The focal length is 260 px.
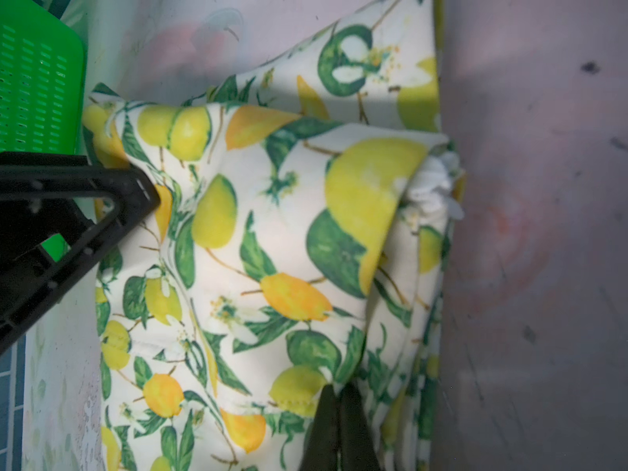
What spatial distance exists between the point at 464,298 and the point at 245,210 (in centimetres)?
7.3

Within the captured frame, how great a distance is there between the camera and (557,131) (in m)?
0.07

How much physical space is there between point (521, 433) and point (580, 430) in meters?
0.01

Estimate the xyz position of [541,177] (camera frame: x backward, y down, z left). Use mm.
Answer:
(-68, -15, -62)

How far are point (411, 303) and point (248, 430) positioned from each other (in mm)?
80

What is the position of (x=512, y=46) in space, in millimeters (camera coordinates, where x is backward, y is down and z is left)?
(-74, -51, -58)

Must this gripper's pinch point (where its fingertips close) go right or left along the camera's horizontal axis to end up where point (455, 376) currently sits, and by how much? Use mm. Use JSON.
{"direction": "right", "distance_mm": 37}

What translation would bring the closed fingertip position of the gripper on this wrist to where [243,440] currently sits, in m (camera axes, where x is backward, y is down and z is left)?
(-0.012, 0.021, 0.034)

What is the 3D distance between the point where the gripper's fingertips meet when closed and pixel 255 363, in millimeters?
30

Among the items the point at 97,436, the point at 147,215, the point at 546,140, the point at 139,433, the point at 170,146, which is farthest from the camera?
the point at 97,436

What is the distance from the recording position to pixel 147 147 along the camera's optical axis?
0.13m

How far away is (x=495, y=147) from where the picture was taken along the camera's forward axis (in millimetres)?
75

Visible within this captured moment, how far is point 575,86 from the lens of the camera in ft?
0.21

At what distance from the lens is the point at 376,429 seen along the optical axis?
7.5cm

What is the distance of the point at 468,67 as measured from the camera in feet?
0.27

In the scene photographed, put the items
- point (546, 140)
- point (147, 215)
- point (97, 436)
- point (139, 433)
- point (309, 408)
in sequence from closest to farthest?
point (546, 140) → point (309, 408) → point (147, 215) → point (139, 433) → point (97, 436)

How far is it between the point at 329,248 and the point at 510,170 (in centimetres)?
5.6

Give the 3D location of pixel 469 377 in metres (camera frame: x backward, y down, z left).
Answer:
(-0.076, 0.040, -0.047)

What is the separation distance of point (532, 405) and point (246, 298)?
9.0 centimetres

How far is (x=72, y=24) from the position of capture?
36.5cm

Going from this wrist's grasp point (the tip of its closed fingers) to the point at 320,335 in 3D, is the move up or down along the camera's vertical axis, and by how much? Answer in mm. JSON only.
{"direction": "up", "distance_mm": 24}

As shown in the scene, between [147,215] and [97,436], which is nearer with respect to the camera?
[147,215]

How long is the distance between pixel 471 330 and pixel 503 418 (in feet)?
0.08

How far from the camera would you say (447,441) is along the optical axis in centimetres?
7.8

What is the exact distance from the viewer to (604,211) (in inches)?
2.36

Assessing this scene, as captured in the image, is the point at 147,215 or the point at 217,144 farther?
the point at 147,215

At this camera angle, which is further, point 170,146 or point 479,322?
point 170,146
